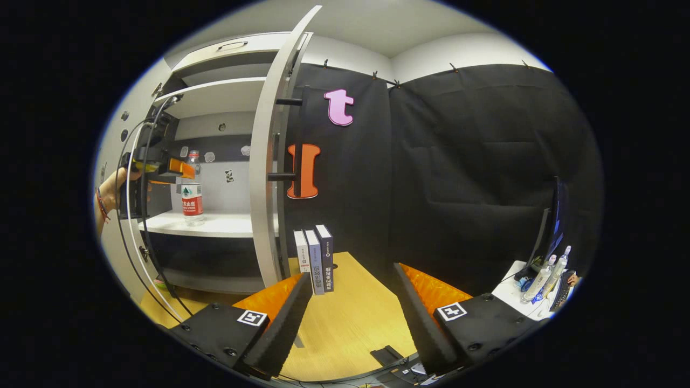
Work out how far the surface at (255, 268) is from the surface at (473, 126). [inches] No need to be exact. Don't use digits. forty-seven inches
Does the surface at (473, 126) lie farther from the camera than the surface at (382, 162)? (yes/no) no
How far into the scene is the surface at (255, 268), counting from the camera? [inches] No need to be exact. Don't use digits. twenty inches
